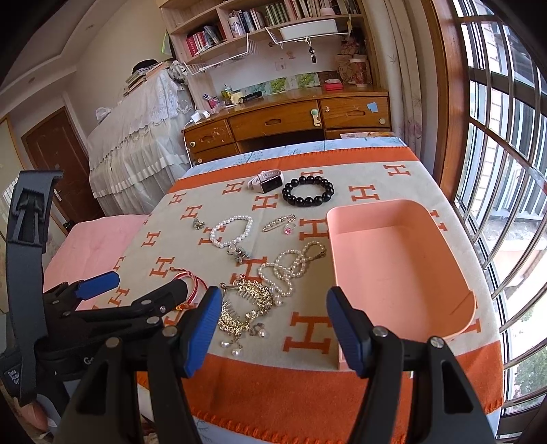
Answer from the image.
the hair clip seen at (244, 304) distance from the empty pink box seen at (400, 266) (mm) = 190
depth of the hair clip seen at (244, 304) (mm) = 238
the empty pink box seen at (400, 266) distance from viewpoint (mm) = 211
